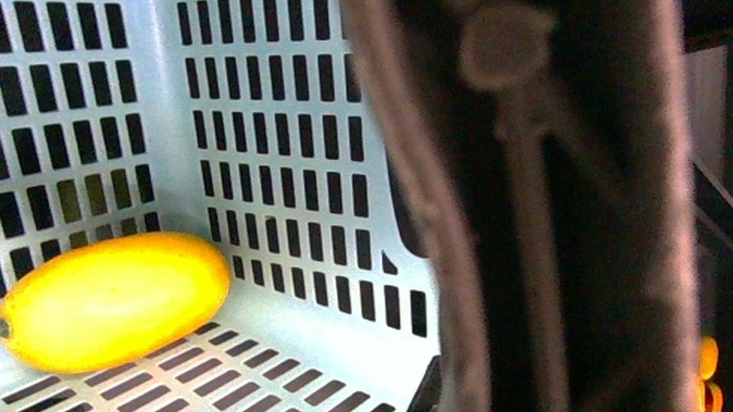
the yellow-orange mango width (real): 0.06 m
